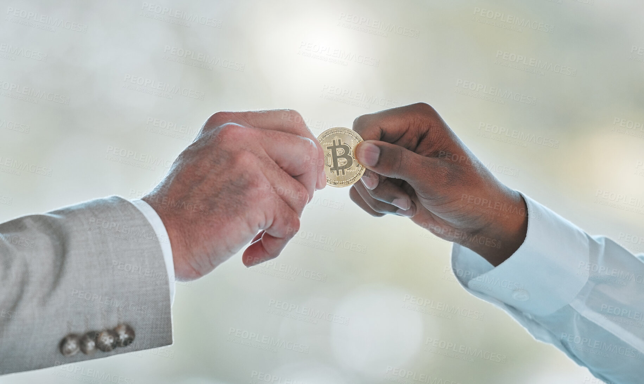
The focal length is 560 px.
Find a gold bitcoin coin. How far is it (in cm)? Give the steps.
Position in the image: (340, 156)
Edge pixels: (336, 127), (345, 186)
Size in pixels = √((345 - 336)² + (186 - 127)²) = 60 px
True size ≈ 4.0 cm
Depth = focal length · true size / size in pixels = 560 · 4.0 / 60 = 37.3 cm
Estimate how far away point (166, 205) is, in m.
0.27
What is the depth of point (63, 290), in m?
0.24
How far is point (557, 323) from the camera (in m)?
0.39
